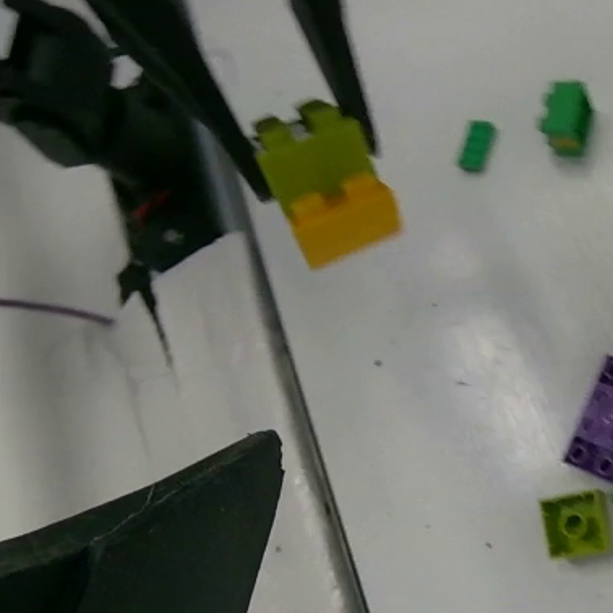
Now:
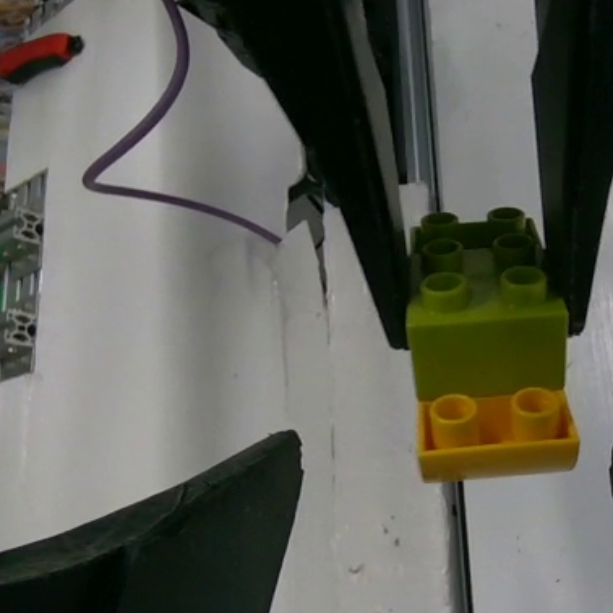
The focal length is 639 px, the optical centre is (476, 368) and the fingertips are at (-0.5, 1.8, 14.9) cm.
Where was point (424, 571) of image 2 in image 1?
[306, 565]
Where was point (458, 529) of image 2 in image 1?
[334, 522]
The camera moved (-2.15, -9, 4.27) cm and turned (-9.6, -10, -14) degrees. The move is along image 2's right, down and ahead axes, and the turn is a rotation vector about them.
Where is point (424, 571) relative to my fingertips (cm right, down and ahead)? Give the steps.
Match in image 1: (306, 565)
Lens distortion: small
With the camera's turn undone = (306, 565) rotated by (9.6, 10, 14) degrees = (397, 418)
Parallax in y = 418 - 571 = -153 px
Pixels from centre = 418 - 368 = 50 px
Depth = (focal length * move down - pixels from centre * move ahead) / parallax = (639 * (-9) - 50 * 4.27) / (-153) = (-5751 - 213.5) / (-153) = -5964.5 / (-153) = 39.0 cm
Right of the camera = (x - centre x) * depth / focal length = (424 - 476) * 39.0 / 639 = -3.2 cm
Down from the camera = (y - centre y) * depth / focal length = (571 - 368) * 39.0 / 639 = 12.4 cm
Offset = (right, down, depth) - fingertips = (-3.2, 12.4, 39.0) - (-0.5, 1.8, 14.9) = (-2.7, 10.6, 24.1) cm
If I closed now, would that point be between the fingertips? no
